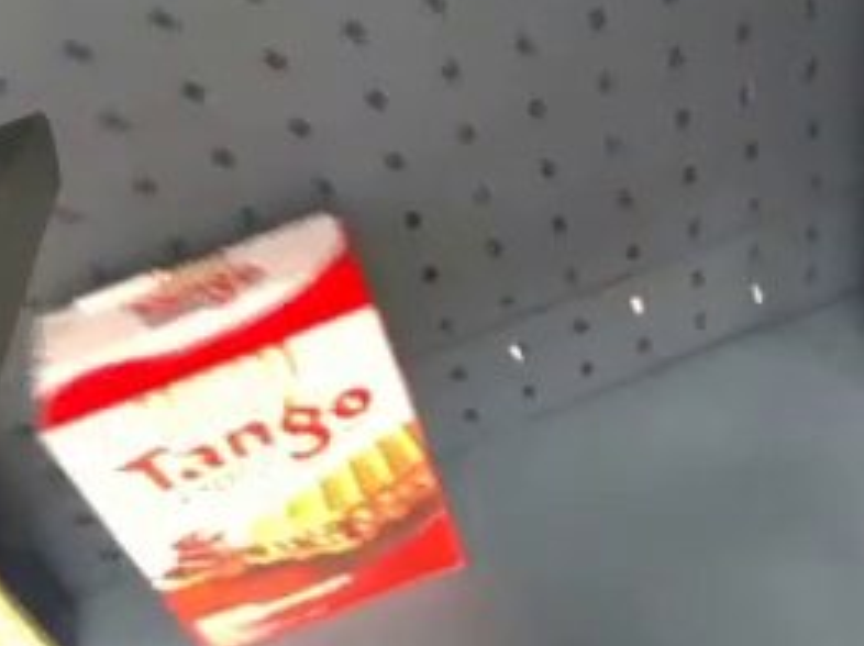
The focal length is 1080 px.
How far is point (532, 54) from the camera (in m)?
0.344
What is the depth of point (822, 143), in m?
0.403
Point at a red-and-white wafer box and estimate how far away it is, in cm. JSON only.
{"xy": [258, 443], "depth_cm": 32.7}
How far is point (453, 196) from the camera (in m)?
0.368
